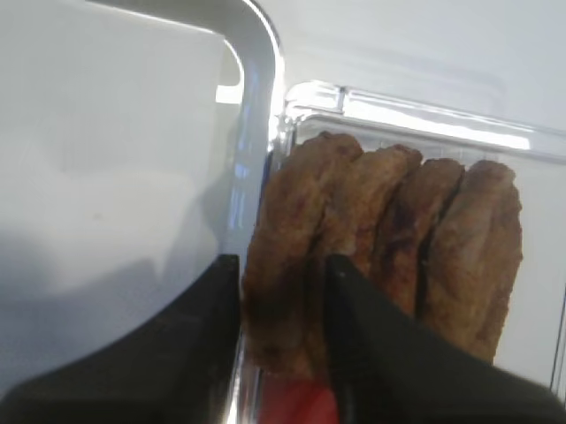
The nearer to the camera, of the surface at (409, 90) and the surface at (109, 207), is the surface at (109, 207).
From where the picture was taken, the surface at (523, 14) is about 22.1 cm away.
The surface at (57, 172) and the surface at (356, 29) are 14.0 cm apart.
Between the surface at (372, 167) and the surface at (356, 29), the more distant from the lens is the surface at (356, 29).
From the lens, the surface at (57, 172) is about 16.5 cm away.
